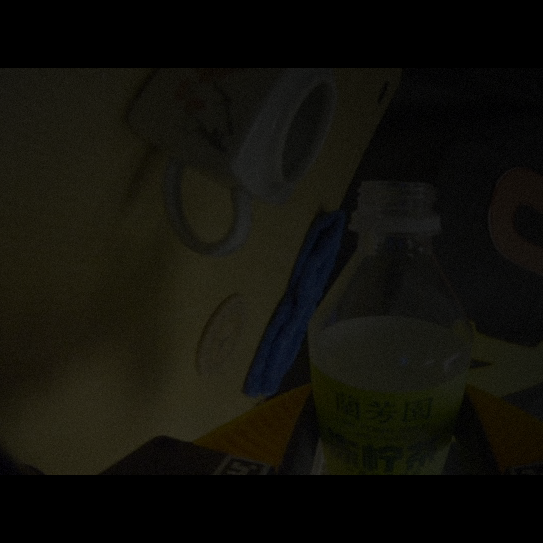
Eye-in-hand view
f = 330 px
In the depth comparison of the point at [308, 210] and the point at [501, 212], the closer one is the point at [308, 210].
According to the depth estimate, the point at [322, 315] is 11.9cm from the camera.
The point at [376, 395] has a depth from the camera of 9.8cm.
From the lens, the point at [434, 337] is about 9.6cm away.
